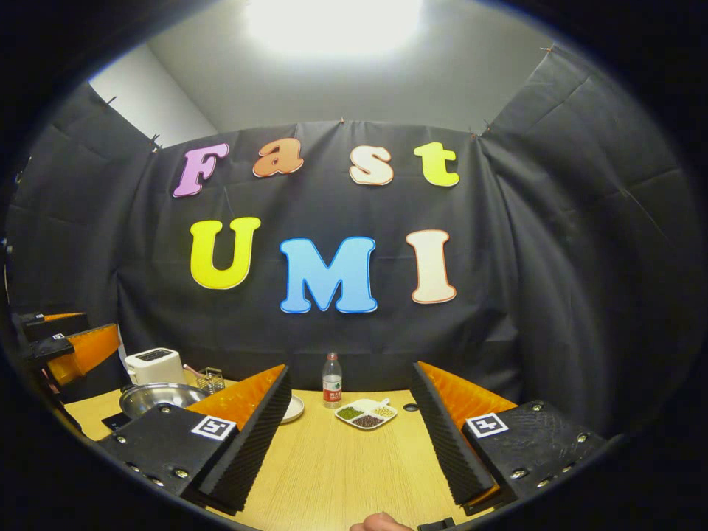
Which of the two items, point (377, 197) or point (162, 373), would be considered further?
point (377, 197)

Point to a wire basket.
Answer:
(210,380)

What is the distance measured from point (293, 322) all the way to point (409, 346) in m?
0.431

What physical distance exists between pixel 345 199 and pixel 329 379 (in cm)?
74.6

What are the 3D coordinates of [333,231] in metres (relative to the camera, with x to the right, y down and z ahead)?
(-0.076, -0.148, 0.884)

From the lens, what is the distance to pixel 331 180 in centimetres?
93.4

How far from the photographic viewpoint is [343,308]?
82.1 cm

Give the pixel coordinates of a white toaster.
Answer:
(153, 365)

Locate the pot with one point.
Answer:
[159,398]

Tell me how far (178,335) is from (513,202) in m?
1.540

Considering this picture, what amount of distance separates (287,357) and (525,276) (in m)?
0.921

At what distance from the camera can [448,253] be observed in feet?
2.722

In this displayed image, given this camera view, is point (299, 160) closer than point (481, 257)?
No

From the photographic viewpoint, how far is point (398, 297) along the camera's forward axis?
819 millimetres

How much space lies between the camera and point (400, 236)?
865mm

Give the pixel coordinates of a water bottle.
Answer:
(332, 380)

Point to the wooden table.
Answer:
[332,472]

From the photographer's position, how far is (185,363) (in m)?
0.767

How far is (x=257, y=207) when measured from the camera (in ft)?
3.015

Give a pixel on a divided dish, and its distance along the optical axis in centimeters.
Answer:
[364, 414], 55.9 centimeters

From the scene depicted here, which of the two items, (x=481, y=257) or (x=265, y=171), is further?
(x=265, y=171)

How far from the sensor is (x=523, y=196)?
2.295ft

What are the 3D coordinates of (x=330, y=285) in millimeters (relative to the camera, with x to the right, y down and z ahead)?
(-83, 82, 837)
